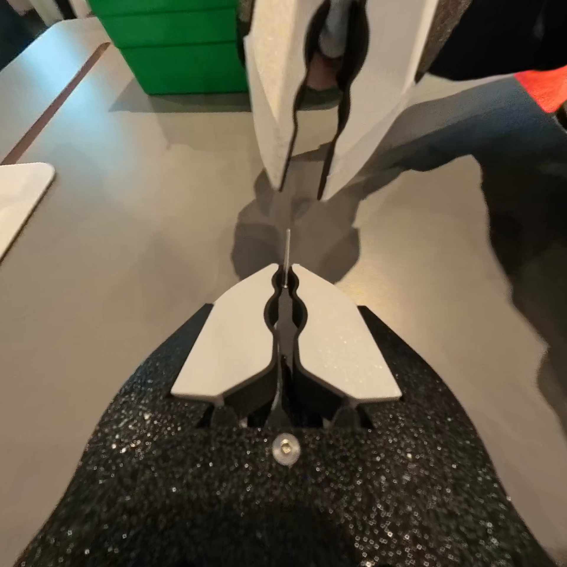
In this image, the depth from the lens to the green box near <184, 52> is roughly 27.2 cm.
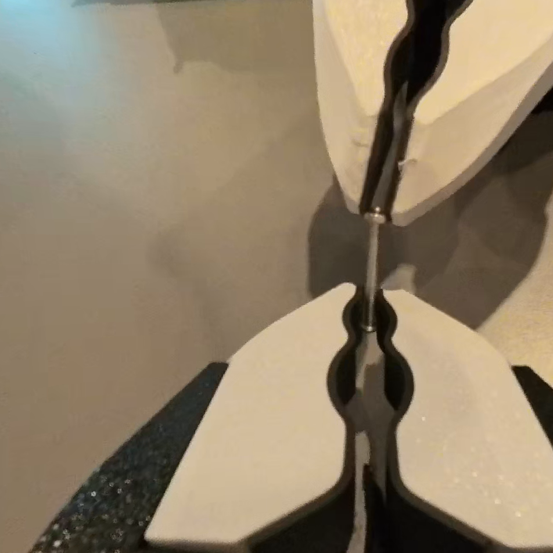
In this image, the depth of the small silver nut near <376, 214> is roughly 11.2 cm.
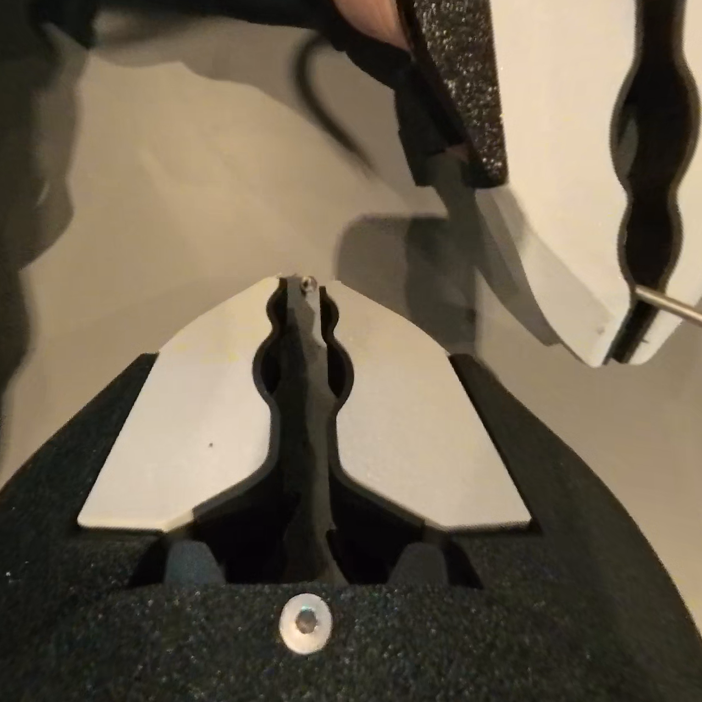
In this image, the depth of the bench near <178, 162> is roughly 15.3 cm.
